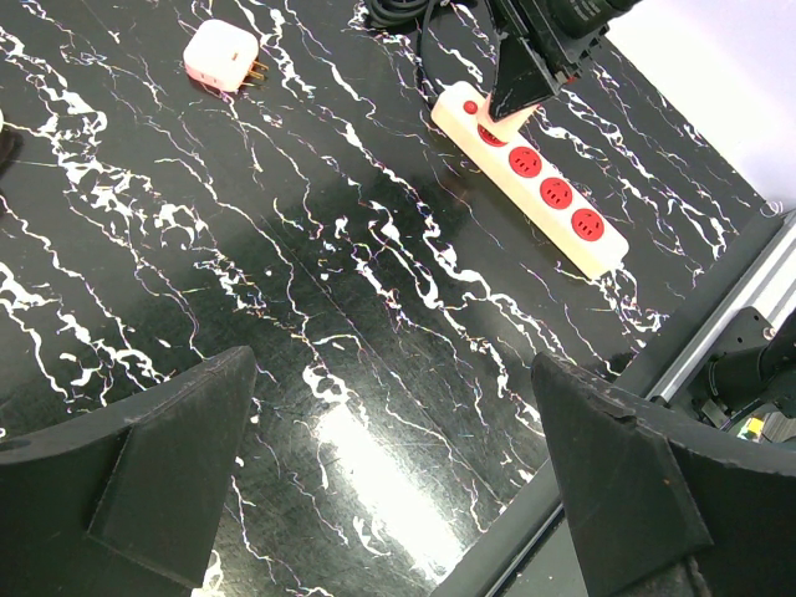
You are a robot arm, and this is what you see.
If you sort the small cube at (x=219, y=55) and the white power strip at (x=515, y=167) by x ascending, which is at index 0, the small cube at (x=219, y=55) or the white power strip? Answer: The small cube
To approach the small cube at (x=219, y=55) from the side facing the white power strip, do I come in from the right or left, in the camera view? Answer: Right
